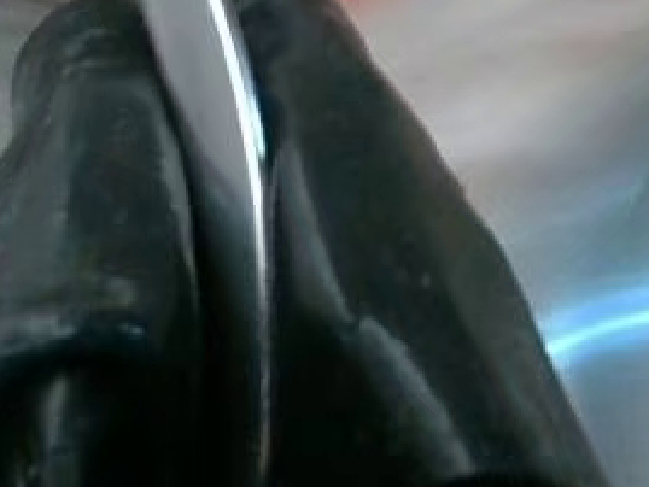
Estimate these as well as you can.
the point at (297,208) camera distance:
6.3 centimeters
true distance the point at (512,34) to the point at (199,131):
27.5 centimeters
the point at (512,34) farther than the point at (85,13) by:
25.3 centimeters
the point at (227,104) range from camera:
6.7 centimeters
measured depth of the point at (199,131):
6.8 centimeters
